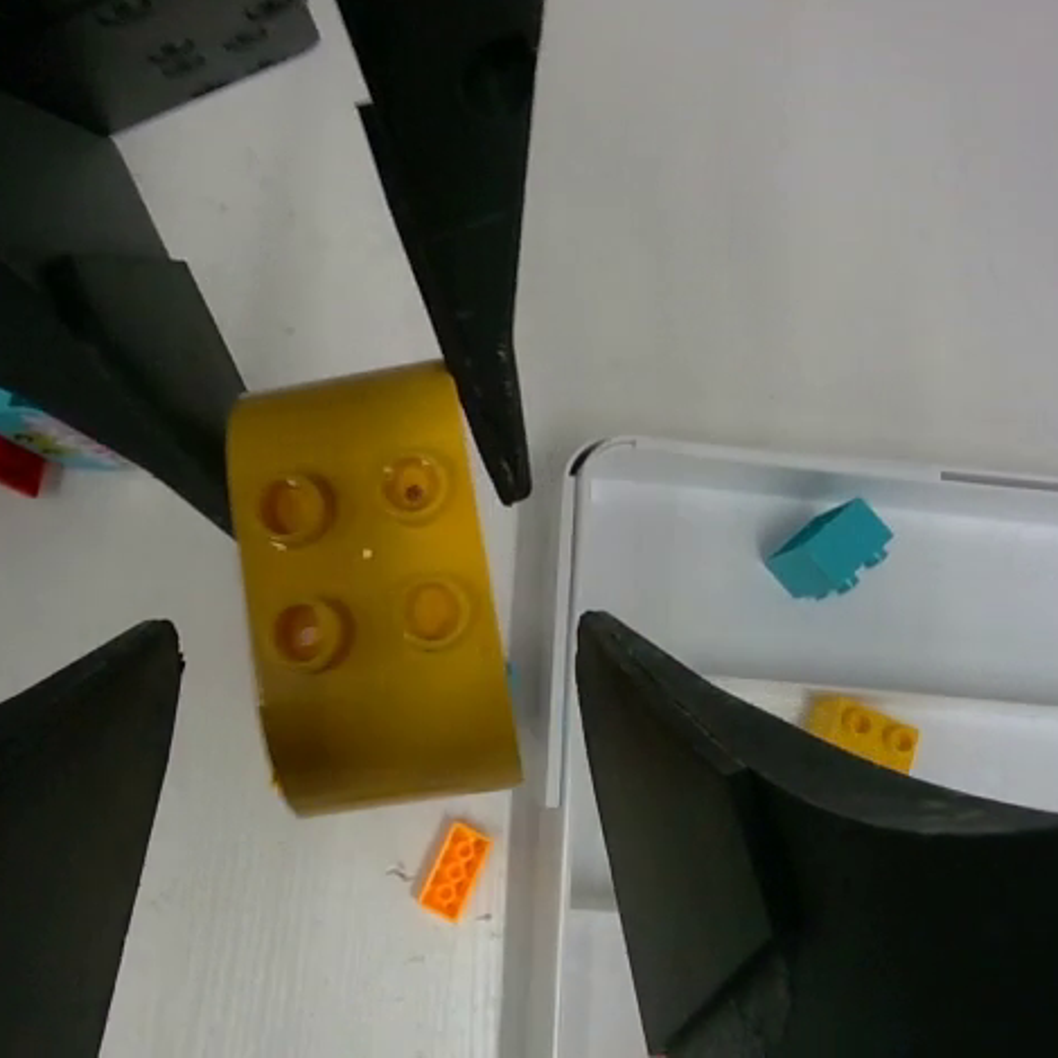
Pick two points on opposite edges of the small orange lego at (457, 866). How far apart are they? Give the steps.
True span ≈ 3.1 cm
Edges: (436, 912), (474, 830)
Apparent span = √((474 - 436)² + (912 - 830)²) = 90 px
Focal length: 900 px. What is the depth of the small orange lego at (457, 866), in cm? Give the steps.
Depth = focal length · true span / apparent span = 900 · 3.1 / 90 = 31.0 cm
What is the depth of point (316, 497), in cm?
11.8
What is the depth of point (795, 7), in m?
0.429
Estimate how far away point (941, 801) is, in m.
0.073
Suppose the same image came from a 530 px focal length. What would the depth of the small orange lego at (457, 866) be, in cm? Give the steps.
Depth = focal length · true span / apparent span = 530 · 3.1 / 90 = 18.3 cm
